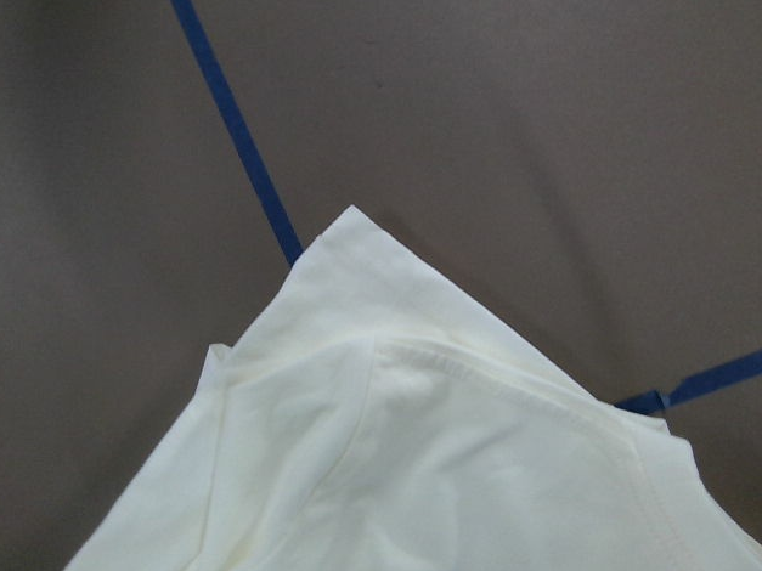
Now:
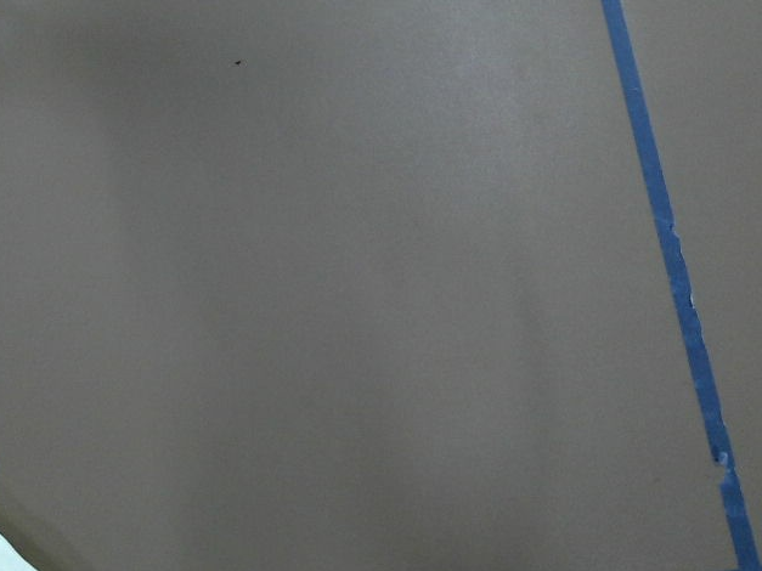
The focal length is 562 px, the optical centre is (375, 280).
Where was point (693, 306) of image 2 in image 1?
out of view
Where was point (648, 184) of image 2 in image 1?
out of view
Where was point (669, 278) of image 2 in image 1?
out of view
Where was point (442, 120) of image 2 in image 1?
out of view
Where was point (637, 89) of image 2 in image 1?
out of view
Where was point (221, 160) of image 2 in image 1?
out of view
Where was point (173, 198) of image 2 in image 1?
out of view
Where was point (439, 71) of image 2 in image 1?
out of view
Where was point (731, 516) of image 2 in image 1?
out of view
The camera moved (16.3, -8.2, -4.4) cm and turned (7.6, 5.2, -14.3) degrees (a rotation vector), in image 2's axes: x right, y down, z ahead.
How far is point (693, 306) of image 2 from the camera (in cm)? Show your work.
Same point in image 1: out of view, so can't triangulate
Depth by eye ≈ 29.1 cm
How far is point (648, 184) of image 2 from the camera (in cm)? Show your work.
Same point in image 1: out of view, so can't triangulate
Depth by eye ≈ 30.1 cm
